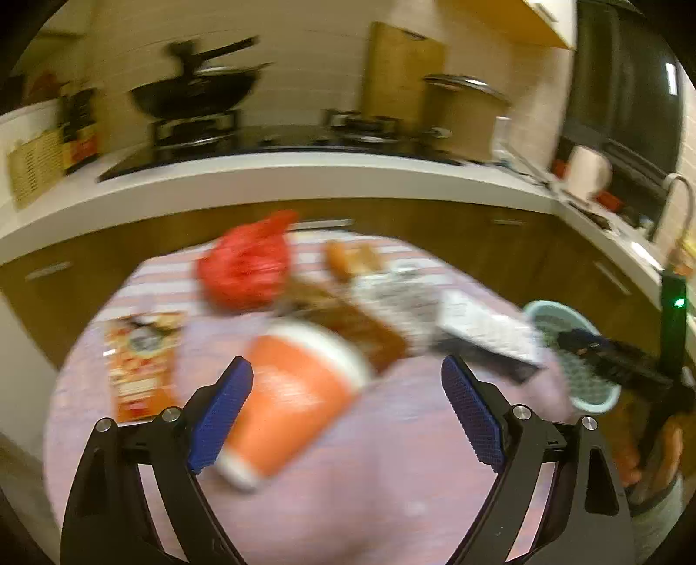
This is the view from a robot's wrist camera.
nearer of pixel [152, 430] and pixel [550, 330]: Pixel [152, 430]
viewer distance to pixel [136, 310]: 8.9 inches
pixel [319, 231] z-depth: 15.6 inches
closer one (pixel [486, 342], pixel [359, 161]): Pixel [486, 342]
